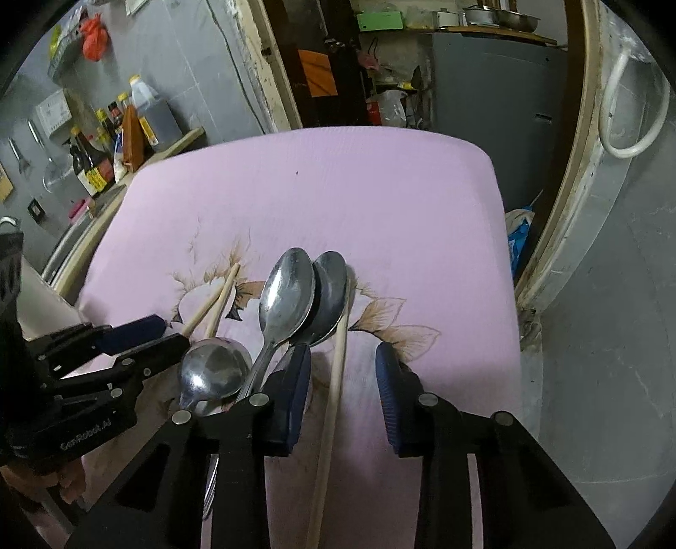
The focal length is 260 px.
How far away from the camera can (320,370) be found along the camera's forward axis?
0.405ft

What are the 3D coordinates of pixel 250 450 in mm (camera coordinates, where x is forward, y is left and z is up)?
(55, 24, -44)

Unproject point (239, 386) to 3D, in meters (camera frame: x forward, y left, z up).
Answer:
(0.123, 0.053, -0.054)

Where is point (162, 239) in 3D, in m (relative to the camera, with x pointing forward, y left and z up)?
(0.229, 0.190, 0.049)

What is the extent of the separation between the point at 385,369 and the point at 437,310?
4.7 cm

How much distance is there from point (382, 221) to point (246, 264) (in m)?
0.10

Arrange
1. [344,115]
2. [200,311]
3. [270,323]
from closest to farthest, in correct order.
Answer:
1. [270,323]
2. [200,311]
3. [344,115]

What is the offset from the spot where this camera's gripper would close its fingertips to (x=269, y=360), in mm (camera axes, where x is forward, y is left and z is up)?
(1, 38, -4)

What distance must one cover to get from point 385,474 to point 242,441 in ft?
0.22

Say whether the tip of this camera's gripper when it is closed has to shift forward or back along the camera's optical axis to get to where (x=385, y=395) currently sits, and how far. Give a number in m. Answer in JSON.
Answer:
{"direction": "back", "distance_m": 0.037}

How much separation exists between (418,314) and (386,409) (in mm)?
57

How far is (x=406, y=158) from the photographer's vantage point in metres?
0.20

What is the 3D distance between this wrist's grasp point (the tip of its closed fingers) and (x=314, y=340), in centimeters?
1.6

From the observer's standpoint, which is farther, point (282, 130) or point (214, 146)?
point (282, 130)

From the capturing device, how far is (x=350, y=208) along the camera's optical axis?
18.4 cm

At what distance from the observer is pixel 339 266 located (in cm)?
14.3

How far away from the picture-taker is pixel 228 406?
118 mm

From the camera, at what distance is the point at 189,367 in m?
0.12

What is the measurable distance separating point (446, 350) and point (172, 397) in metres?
0.16

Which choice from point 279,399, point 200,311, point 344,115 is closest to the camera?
point 279,399

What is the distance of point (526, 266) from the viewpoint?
2.329ft

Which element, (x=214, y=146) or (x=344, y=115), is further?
(x=344, y=115)

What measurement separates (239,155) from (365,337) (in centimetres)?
25.2

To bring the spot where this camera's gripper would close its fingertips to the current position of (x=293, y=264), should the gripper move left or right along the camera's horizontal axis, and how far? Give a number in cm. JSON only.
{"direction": "left", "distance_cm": 2.6}

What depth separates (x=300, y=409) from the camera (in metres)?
0.09

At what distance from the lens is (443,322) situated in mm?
122

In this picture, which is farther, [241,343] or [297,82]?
[297,82]
